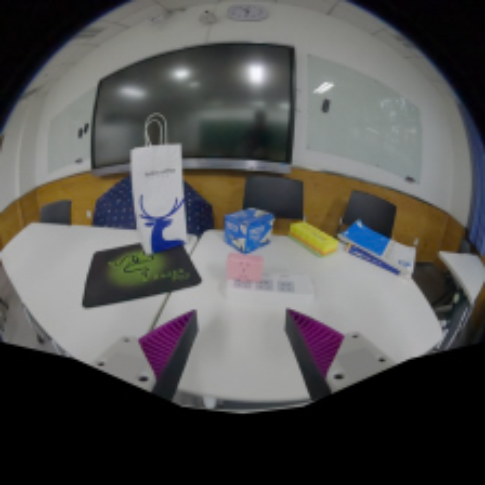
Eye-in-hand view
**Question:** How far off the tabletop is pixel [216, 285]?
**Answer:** 0.0 cm

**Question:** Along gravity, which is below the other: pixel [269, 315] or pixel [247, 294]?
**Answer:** Pixel [269, 315]

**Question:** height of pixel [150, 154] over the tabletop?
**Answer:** 26.6 cm

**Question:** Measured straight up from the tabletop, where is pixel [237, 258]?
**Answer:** 8.6 cm

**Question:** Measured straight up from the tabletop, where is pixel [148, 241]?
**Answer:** 4.5 cm

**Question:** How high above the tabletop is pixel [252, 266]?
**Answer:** 7.6 cm

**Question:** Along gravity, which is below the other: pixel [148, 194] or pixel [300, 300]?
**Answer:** Pixel [300, 300]

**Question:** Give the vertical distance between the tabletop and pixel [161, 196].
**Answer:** 15.7 cm

